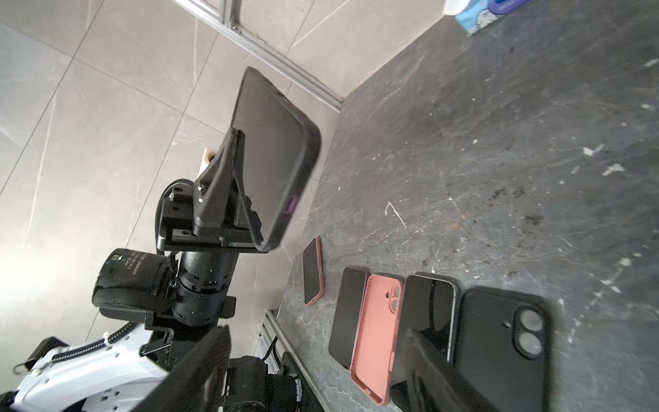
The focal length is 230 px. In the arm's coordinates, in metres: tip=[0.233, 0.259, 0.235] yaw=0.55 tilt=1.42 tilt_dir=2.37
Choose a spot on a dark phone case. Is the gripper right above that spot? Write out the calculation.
Dark phone case: pixel (504, 375)
Spot straight below the gripper: (551, 395)
Error right in the image: about -0.025 m
Error up in the image: about 0.017 m
Image right, in the arm's axes = (cos(yaw), sin(yaw)) = (cos(0.55), sin(0.55)) = (0.853, 0.523)
Image up, in the arm's axes = (-sin(yaw), cos(yaw)) = (-0.523, 0.853)
Move = error right * image right + error up * image up = -0.025 * (0.853, 0.523) + 0.017 * (-0.523, 0.853) = (-0.030, 0.001) m
Target = tip + move = (0.233, 0.259) + (-0.030, 0.001) = (0.203, 0.260) m
Distance to move = sqrt((-0.030)^2 + 0.001^2) = 0.030 m
Lined up (within 0.02 m)? 0.030 >= 0.02, so no
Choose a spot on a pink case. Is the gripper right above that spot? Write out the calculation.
Pink case: pixel (371, 364)
Spot straight below the gripper: (551, 395)
Error right in the image: about -0.188 m
Error up in the image: about 0.060 m
Image right, in the arm's axes = (cos(yaw), sin(yaw)) = (cos(0.55), sin(0.55)) = (0.853, 0.523)
Image up, in the arm's axes = (-sin(yaw), cos(yaw)) = (-0.523, 0.853)
Move = error right * image right + error up * image up = -0.188 * (0.853, 0.523) + 0.060 * (-0.523, 0.853) = (-0.192, -0.047) m
Target = tip + move = (0.233, 0.259) + (-0.192, -0.047) = (0.041, 0.212) m
Distance to move = sqrt((-0.192)^2 + (-0.047)^2) = 0.198 m
Lined up (within 0.02 m)? 0.198 >= 0.02, so no
